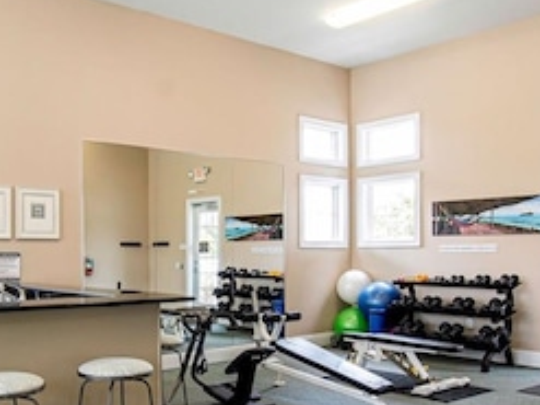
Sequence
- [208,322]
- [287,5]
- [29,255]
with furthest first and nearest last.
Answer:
[287,5] → [29,255] → [208,322]

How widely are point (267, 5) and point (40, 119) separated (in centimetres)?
270

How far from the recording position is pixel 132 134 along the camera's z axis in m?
6.95

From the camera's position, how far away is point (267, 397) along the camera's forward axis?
5.76 m

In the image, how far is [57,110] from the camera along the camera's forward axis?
6.32 meters

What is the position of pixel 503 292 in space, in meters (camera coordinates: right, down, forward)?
(2.67, 1.09, 7.79)

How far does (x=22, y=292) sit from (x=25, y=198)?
1044mm

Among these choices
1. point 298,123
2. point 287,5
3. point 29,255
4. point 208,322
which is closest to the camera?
point 208,322

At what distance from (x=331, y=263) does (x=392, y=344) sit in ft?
8.61

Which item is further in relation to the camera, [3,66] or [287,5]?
[287,5]

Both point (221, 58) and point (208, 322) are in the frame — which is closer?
point (208, 322)

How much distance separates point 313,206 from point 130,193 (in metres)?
2.97

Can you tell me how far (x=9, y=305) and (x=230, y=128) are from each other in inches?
203

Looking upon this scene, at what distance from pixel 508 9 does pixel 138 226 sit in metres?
4.63

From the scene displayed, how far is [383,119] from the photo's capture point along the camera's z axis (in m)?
9.19

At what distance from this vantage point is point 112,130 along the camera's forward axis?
22.2 ft

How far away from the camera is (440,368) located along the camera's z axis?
7347 millimetres

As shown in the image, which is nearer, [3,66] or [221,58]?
[3,66]

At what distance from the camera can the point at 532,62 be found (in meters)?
7.96

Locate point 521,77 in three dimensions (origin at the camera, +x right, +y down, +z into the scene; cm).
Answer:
(278, -134, 802)

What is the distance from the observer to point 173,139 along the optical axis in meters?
7.34

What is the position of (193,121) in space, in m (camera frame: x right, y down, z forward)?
(-0.92, -0.90, 7.58)

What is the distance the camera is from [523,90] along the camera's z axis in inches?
315
